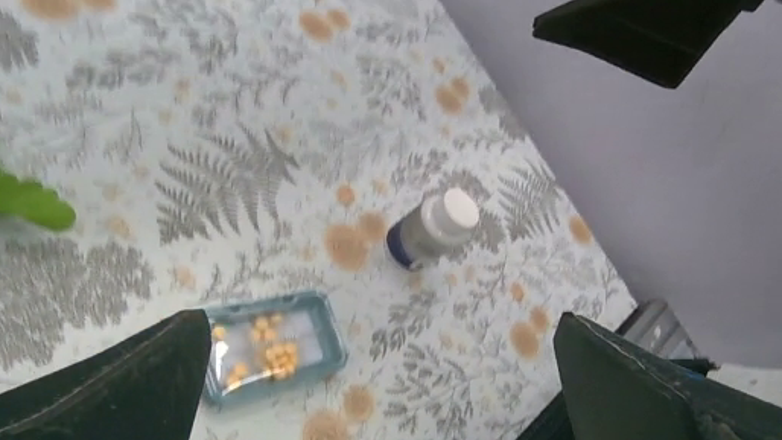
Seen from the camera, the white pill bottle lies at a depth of 51cm.
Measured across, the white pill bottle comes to 5cm.
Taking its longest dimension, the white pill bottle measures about 9cm.
